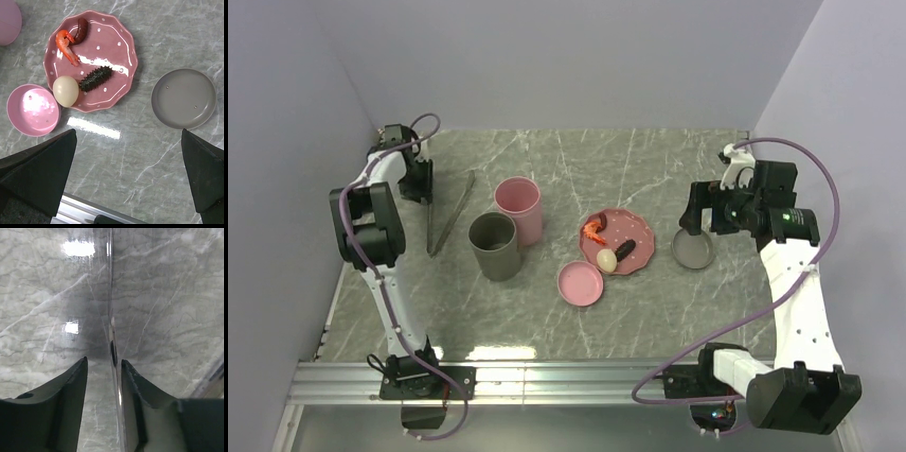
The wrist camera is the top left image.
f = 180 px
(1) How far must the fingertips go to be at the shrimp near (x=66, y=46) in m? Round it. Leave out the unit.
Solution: 0.29
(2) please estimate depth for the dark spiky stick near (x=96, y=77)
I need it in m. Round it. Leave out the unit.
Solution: 0.35
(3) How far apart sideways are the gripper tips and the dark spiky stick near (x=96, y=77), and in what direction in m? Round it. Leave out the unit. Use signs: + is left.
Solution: 0.07
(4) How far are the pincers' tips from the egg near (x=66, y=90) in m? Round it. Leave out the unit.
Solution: 0.24
